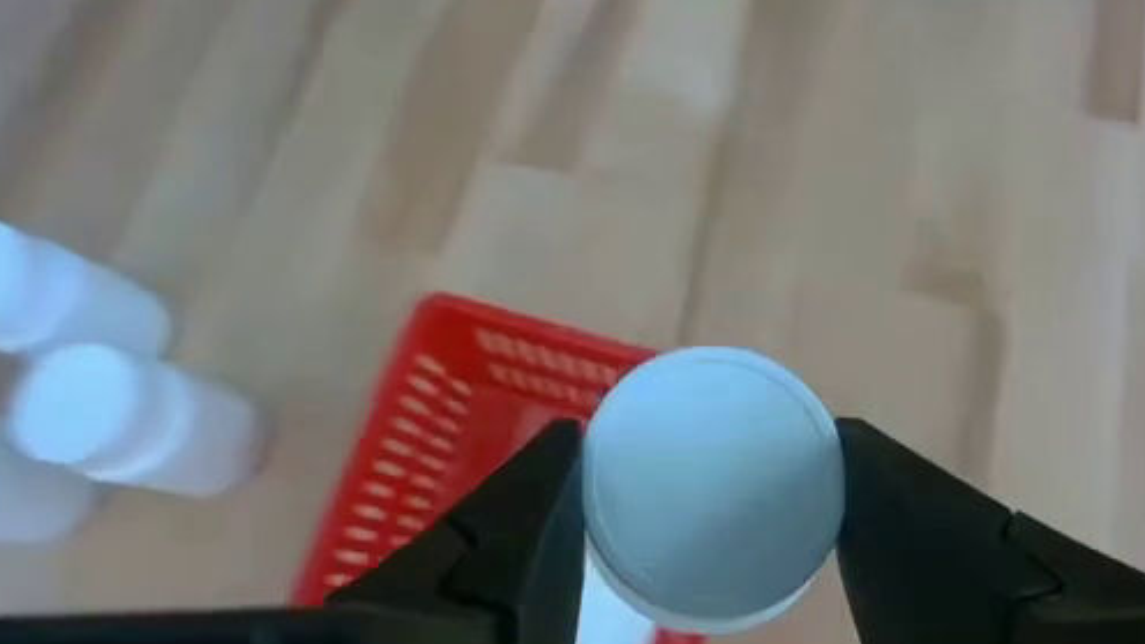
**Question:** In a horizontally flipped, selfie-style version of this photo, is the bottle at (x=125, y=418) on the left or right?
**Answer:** right

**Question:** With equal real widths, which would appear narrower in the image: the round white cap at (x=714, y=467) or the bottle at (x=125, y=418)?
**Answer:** the bottle

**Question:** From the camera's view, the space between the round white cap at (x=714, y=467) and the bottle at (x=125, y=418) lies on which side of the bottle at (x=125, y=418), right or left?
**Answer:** right

